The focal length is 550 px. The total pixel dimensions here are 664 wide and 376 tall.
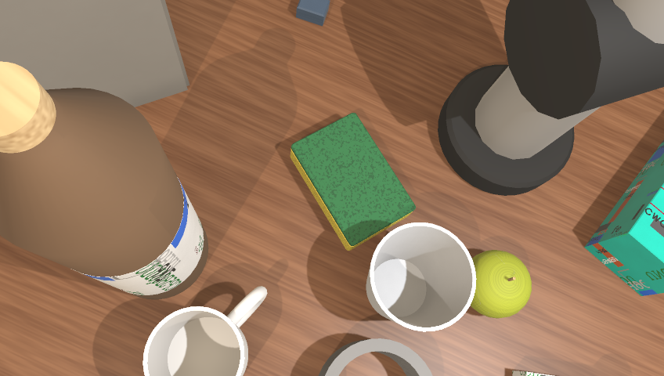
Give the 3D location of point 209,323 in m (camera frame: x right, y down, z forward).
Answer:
(-0.107, 0.118, 0.476)

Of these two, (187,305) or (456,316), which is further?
(187,305)

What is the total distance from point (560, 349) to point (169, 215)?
387 mm

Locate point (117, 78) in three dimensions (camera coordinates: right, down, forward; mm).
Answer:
(-185, -94, 472)

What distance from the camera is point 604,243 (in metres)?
0.510

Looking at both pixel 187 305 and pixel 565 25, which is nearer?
pixel 565 25

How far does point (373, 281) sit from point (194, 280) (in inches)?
6.60

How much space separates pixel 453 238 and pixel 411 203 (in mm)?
76

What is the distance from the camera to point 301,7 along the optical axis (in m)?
0.559

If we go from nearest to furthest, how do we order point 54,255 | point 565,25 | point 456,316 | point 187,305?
point 54,255 < point 565,25 < point 456,316 < point 187,305

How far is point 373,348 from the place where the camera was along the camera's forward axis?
0.443 meters

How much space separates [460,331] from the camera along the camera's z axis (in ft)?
1.651

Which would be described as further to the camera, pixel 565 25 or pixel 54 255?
pixel 565 25

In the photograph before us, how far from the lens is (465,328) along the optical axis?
1.655 ft

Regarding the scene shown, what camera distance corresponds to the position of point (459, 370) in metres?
0.493

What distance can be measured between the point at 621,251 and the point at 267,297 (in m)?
0.325

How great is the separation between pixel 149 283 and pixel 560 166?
0.384 metres

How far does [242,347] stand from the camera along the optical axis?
39.6cm

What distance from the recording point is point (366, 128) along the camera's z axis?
1.806ft

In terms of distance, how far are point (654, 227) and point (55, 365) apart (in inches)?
20.70

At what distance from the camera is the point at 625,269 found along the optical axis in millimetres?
518

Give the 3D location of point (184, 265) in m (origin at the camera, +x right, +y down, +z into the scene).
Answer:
(-0.111, 0.058, 0.412)

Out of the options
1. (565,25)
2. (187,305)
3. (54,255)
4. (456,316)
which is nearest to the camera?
(54,255)
